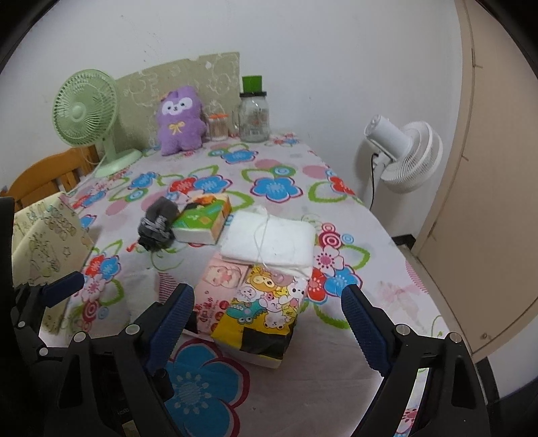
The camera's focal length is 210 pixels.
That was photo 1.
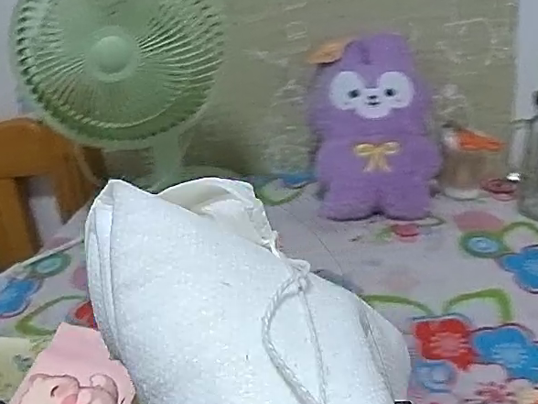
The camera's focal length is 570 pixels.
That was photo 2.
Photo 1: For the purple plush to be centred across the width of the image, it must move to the right.
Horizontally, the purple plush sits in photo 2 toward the right.
